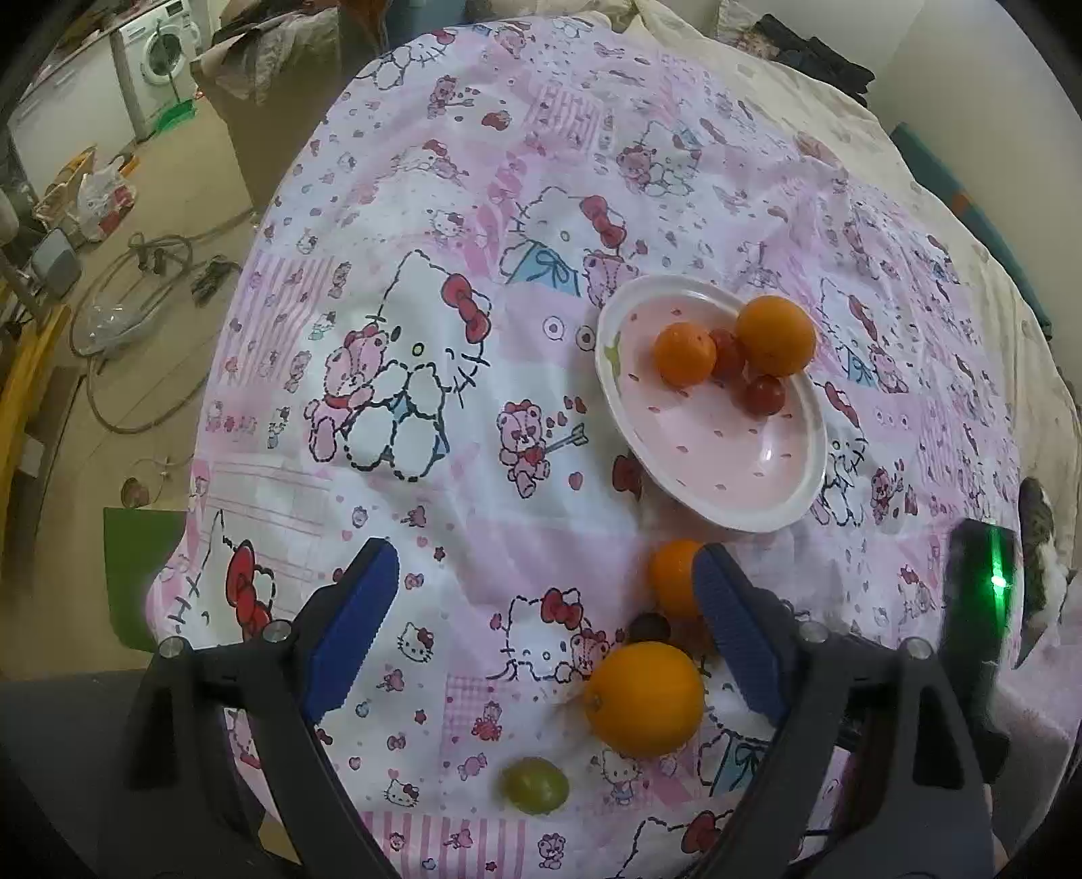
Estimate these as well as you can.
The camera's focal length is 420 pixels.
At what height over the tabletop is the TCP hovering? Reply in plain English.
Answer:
I'd estimate 8.0 cm.
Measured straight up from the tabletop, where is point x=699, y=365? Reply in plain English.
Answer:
It's 2.2 cm up.
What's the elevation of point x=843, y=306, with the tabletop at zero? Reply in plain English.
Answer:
Its height is 2.7 cm.
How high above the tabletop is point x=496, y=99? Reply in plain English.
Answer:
It's 1.9 cm up.
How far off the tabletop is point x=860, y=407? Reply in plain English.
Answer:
It's 2.6 cm up.
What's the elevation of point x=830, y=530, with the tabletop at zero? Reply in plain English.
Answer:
Its height is 2.3 cm.
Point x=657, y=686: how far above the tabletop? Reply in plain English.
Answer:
Its height is 4.4 cm.
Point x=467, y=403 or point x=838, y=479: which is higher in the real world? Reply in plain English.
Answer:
Point x=838, y=479 is higher.
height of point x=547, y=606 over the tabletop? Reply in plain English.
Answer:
Its height is 0.0 cm.
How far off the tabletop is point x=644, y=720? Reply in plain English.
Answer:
Its height is 4.5 cm.
